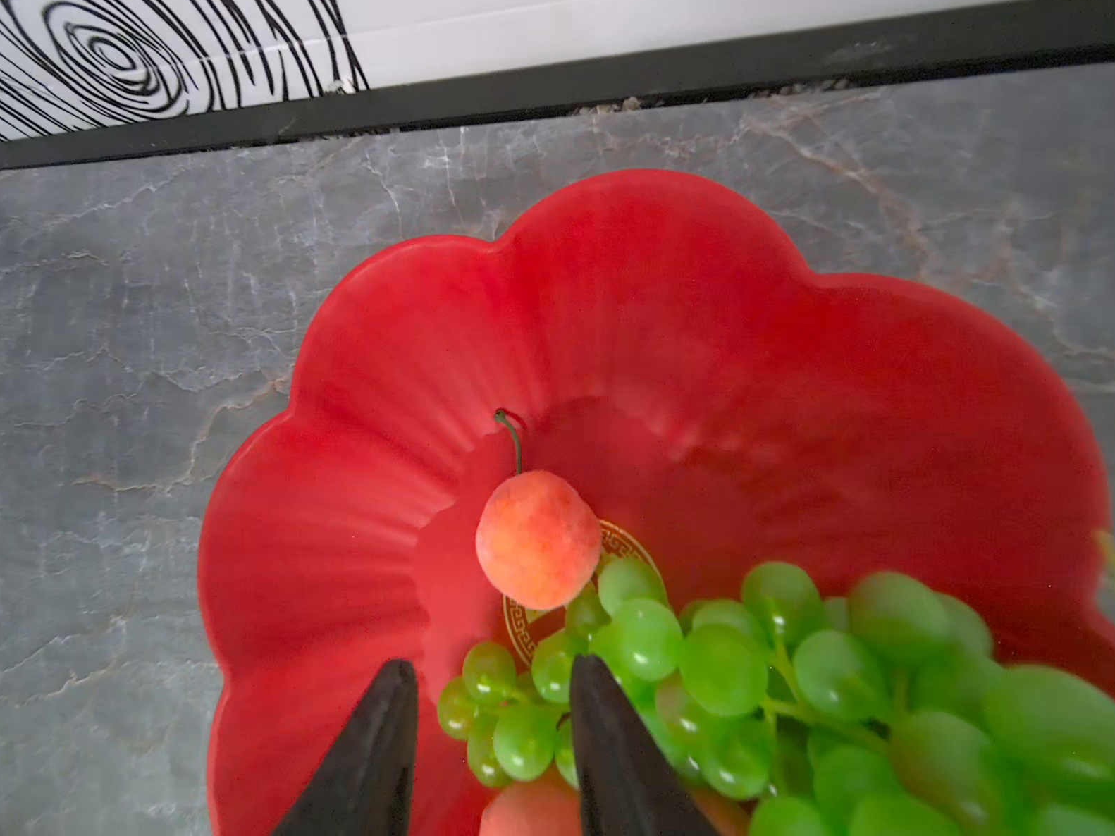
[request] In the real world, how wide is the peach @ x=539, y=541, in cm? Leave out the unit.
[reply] 3.9
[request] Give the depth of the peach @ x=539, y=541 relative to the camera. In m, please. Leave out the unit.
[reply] 0.145
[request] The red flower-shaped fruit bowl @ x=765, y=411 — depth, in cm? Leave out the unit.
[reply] 15.0
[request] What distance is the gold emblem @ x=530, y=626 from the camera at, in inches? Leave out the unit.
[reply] 7.0
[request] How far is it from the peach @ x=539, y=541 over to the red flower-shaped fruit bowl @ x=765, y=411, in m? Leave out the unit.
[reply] 0.081
